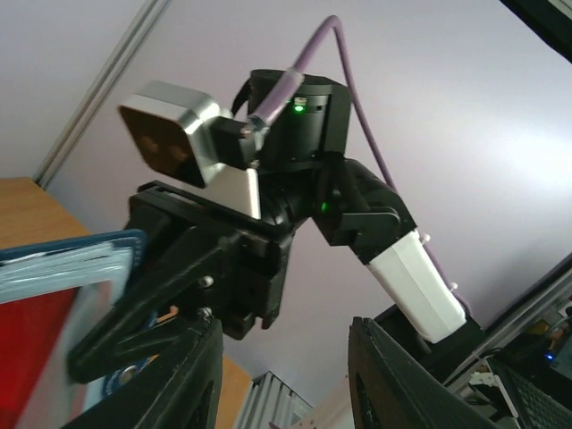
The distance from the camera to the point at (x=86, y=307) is 133 mm.
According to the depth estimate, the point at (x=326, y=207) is 269 mm from the camera.
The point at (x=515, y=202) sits 706 mm from the camera.
